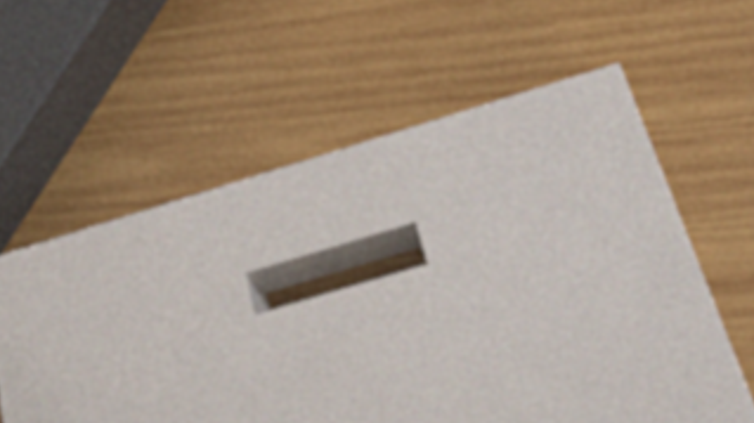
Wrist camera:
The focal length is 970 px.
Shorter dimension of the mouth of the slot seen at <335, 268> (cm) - 0.9 cm
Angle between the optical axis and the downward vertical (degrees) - 18°
